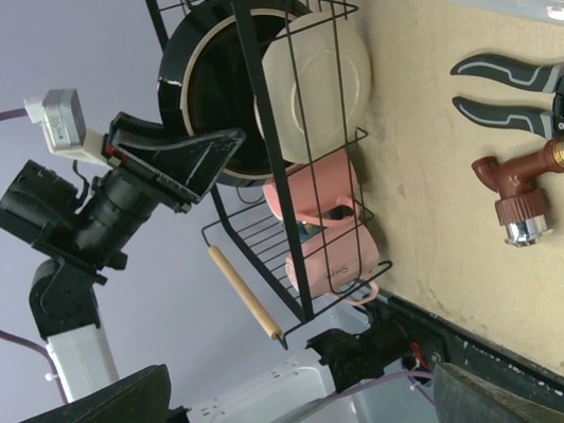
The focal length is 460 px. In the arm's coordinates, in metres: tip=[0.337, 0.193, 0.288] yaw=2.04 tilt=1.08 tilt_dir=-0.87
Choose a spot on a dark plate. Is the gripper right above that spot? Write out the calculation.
Dark plate: pixel (205, 80)
Spot straight below the gripper: right of the image
Error right in the image ≈ -0.337 m
Error up in the image ≈ -0.118 m
Image right, in the arm's axes = (cos(yaw), sin(yaw)) = (cos(2.04), sin(2.04)) = (-0.452, 0.892)
Image up, in the arm's axes = (-sin(yaw), cos(yaw)) = (-0.892, -0.452)
Move = error right × image right + error up × image up = -0.337 × (-0.452, 0.892) + (-0.118) × (-0.892, -0.452) = (0.258, -0.247) m
Target = tip + move = (0.337, 0.193) + (0.258, -0.247) = (0.595, -0.054) m
Distance to move = √(0.258² + (-0.247)²) = 0.357 m
Lined up (within 0.02 m)? 0.357 ≥ 0.02, so no
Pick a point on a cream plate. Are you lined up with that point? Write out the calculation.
Cream plate: pixel (314, 40)
Spot straight below the gripper: right of the image
Error right in the image ≈ -0.306 m
Error up in the image ≈ -0.091 m
Image right, in the arm's axes = (cos(yaw), sin(yaw)) = (cos(2.04), sin(2.04)) = (-0.452, 0.892)
Image up, in the arm's axes = (-sin(yaw), cos(yaw)) = (-0.892, -0.452)
Move = error right × image right + error up × image up = -0.306 × (-0.452, 0.892) + (-0.091) × (-0.892, -0.452) = (0.219, -0.232) m
Target = tip + move = (0.337, 0.193) + (0.219, -0.232) = (0.556, -0.039) m
Distance to move = √(0.219² + (-0.232)²) = 0.319 m
Lined up (within 0.02 m)? 0.319 ≥ 0.02, so no
